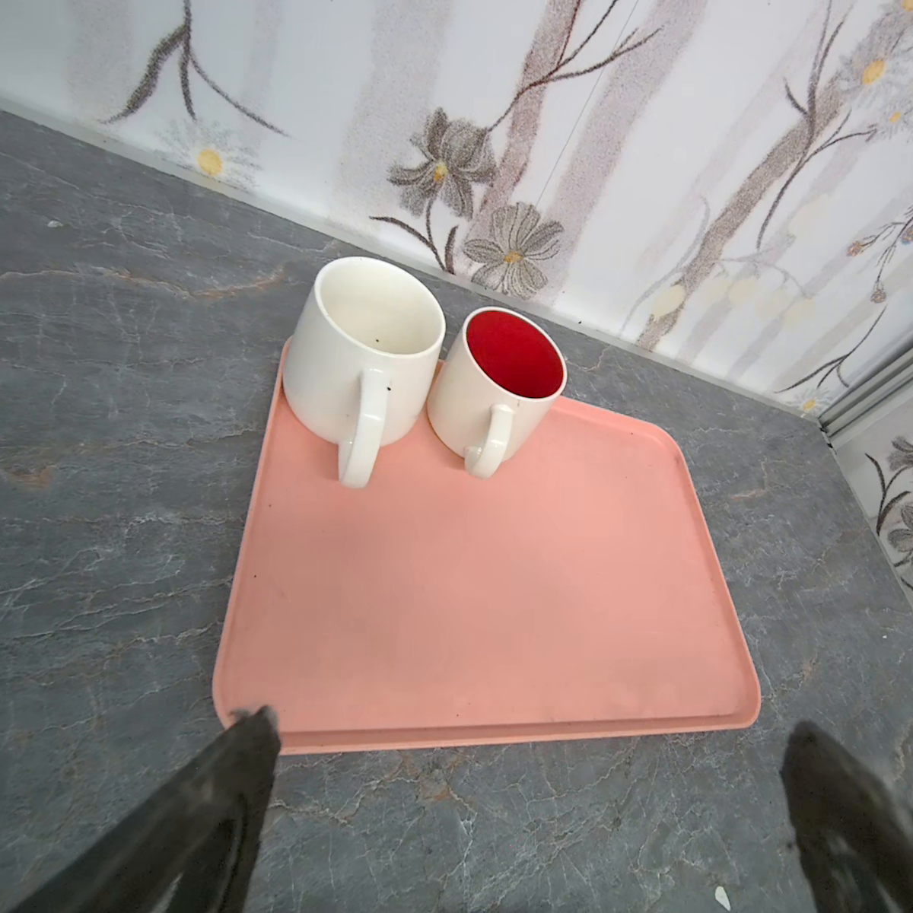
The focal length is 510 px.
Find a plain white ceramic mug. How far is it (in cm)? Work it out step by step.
Position in the image: (371, 321)
Opposite edges: (331, 442), (396, 266)
Apparent size = √((396 − 331)² + (442 − 266)²) = 188 px
Physical size ≈ 11.6 cm
Depth = focal length × physical size / apparent size = 510 × 11.6 / 188 = 31.5 cm
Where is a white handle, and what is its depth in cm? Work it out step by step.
Position in the image: (361, 448)
Opposite edges: (347, 486), (382, 371)
Apparent size = √((382 − 347)² + (486 − 371)²) = 120 px
Physical size ≈ 6.8 cm
Depth = focal length × physical size / apparent size = 510 × 6.8 / 120 = 28.9 cm
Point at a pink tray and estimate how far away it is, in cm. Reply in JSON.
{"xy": [447, 606], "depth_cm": 32.3}
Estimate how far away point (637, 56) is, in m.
0.436
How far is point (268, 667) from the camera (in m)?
0.259
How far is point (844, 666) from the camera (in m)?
0.492
